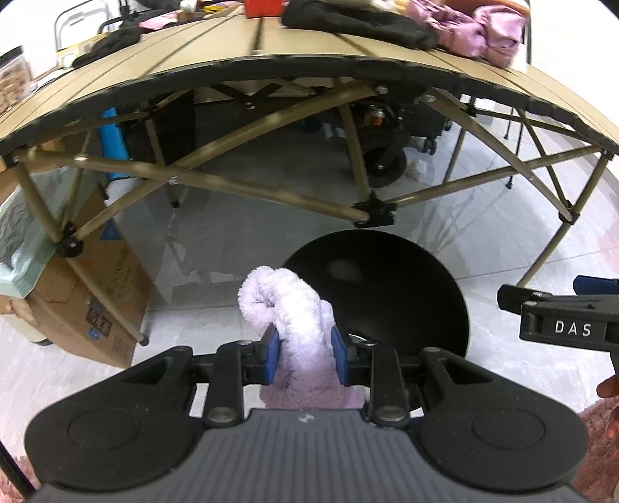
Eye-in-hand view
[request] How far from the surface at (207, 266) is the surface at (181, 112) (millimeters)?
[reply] 393 mm
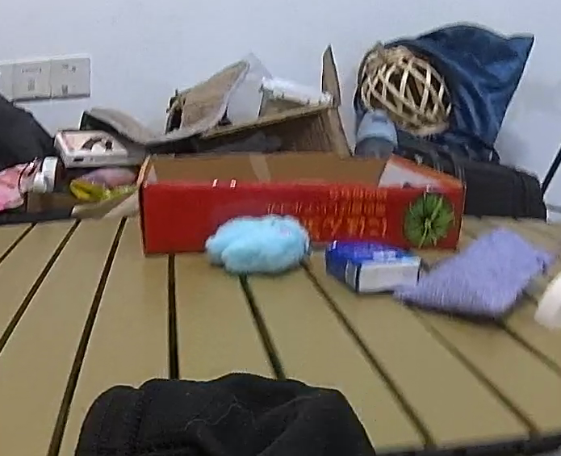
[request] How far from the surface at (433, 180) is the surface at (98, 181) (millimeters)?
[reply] 489 mm
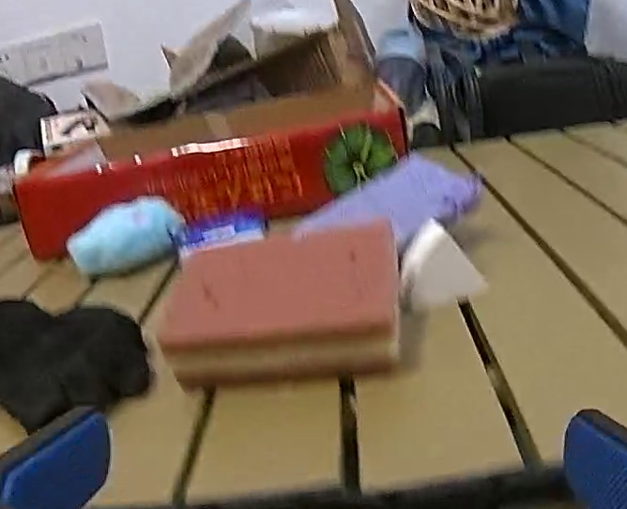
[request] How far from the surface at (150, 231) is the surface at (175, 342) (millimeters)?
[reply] 215 mm
